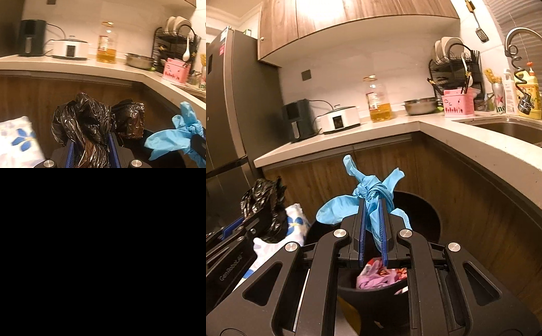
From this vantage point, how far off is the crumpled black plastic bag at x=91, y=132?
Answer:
Depth: 0.108 meters.
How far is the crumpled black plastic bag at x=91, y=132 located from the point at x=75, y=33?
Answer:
I get 1.227 meters.
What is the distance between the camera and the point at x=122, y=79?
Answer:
I'd say 0.794 meters.
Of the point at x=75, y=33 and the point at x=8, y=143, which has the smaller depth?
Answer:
Pretty sure it's the point at x=8, y=143.
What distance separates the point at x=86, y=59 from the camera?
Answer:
1.048 meters from the camera.
